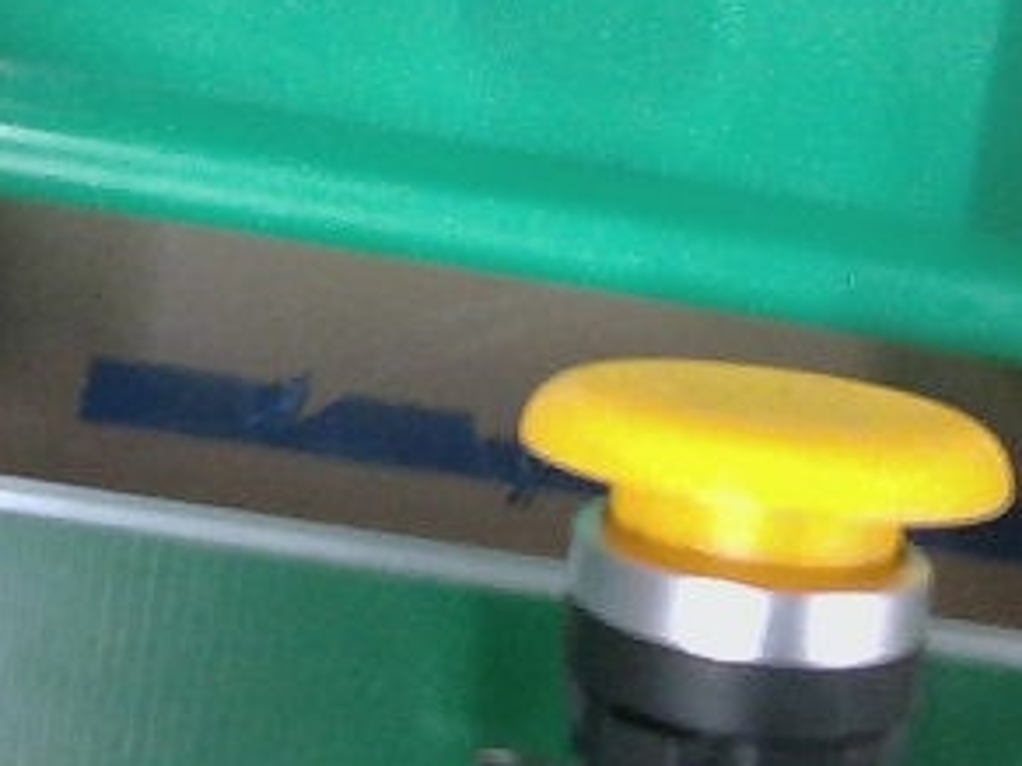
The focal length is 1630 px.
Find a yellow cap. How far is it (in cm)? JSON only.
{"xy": [740, 470], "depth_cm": 13.1}
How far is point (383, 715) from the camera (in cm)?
18.1
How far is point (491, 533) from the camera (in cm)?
25.2
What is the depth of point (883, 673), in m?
0.132
